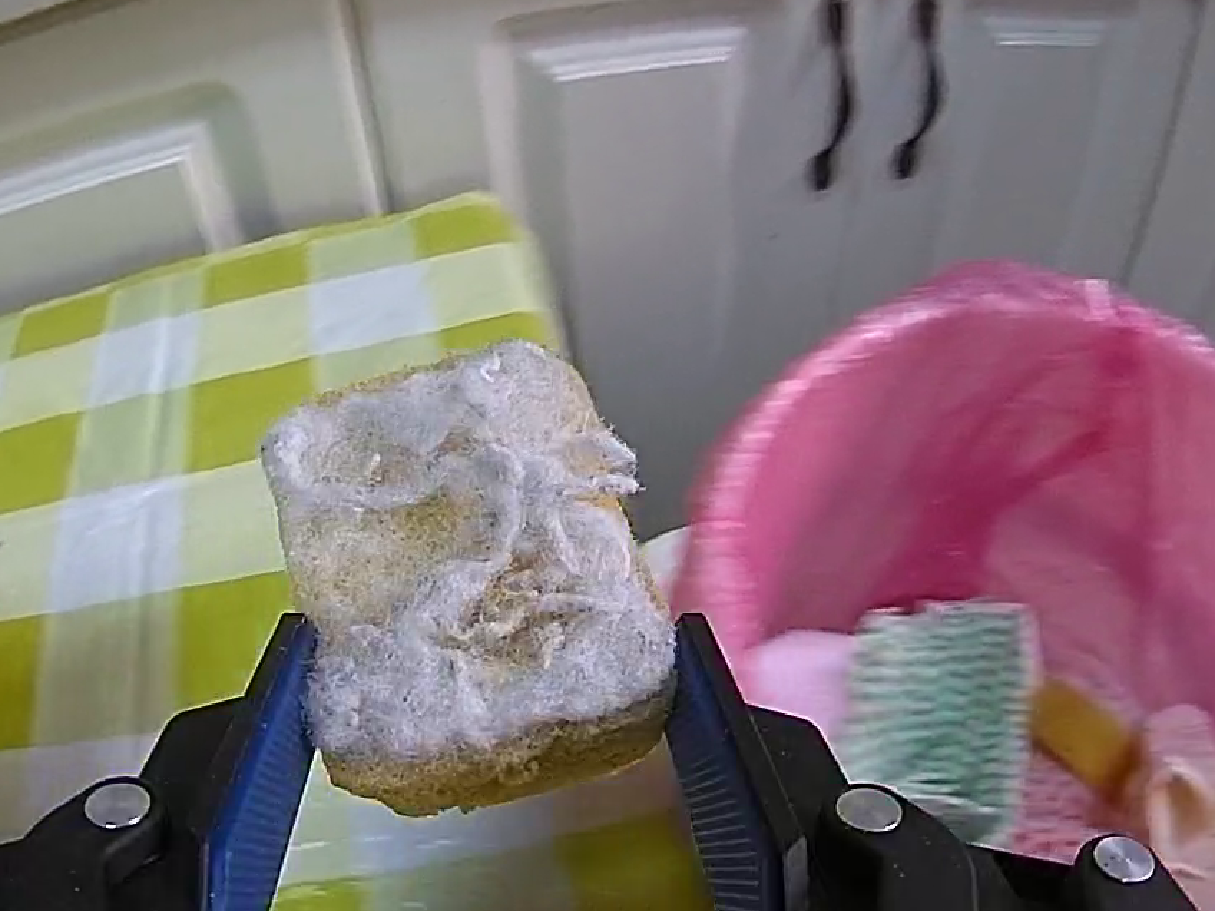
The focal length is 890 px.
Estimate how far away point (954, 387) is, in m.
0.27
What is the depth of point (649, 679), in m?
0.11
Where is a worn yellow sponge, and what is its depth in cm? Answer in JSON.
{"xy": [496, 638], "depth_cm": 10.9}
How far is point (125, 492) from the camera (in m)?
0.34
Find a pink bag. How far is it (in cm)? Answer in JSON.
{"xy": [1029, 437], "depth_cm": 27.9}
